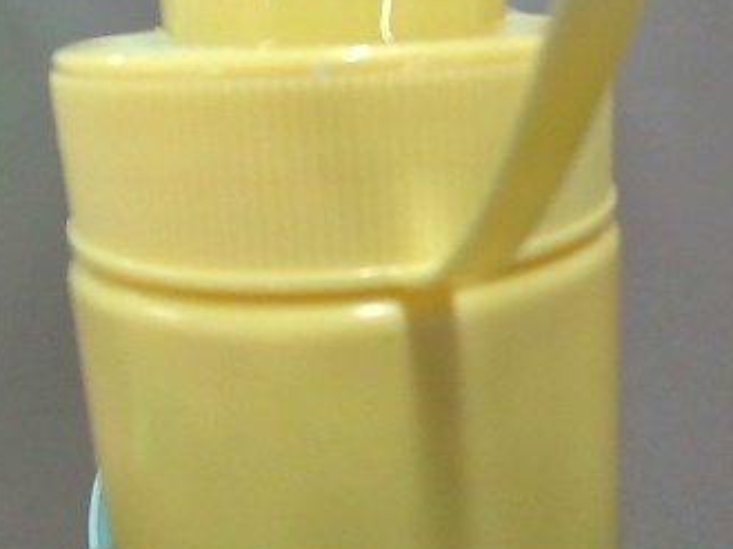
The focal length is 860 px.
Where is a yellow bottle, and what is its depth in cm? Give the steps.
Pixel: (356, 456)
Edge pixels: (72, 217), (609, 172)
Apparent size = √((609 − 72)² + (217 − 172)²) = 539 px
Real size ≈ 5.3 cm
Depth = focal length × real size / apparent size = 860 × 5.3 / 539 = 8.5 cm
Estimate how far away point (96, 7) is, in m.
0.770
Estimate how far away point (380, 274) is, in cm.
7.5
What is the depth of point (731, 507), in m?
0.310
